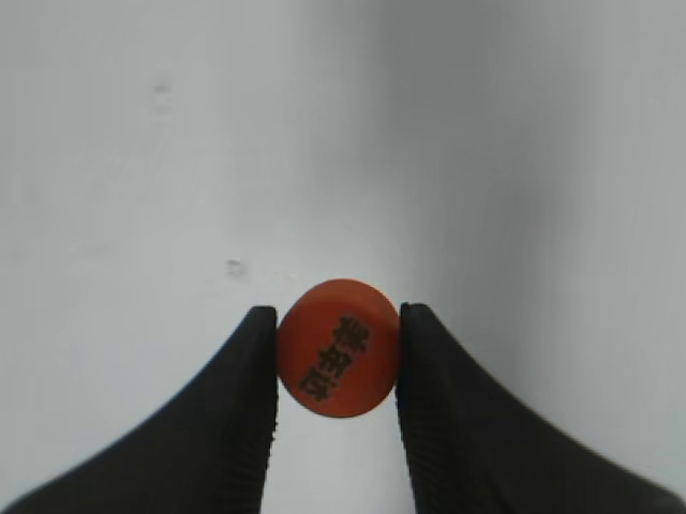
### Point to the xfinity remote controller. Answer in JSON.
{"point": null}

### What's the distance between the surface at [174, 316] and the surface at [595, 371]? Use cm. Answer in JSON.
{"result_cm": 18.9}

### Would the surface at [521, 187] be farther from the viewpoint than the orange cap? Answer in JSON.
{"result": true}

